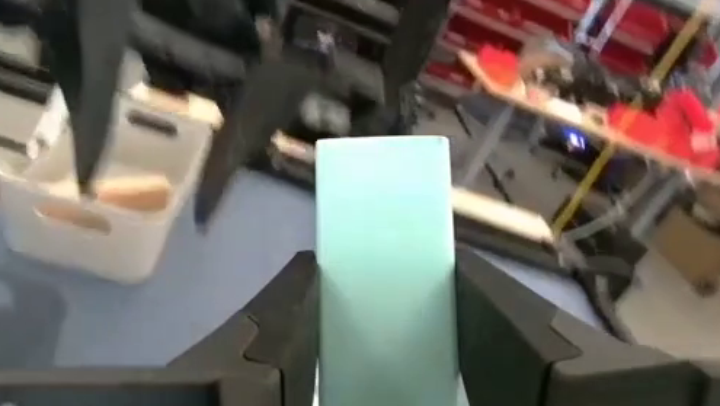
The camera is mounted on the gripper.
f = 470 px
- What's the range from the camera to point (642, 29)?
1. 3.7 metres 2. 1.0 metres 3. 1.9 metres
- 1
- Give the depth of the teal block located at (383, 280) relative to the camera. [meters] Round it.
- 0.1 metres
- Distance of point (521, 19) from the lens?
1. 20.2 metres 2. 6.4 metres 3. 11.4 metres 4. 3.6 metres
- 4
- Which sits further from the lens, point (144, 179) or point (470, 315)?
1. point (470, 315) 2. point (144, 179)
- 2
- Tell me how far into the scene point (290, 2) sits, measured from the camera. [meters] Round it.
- 0.2 metres
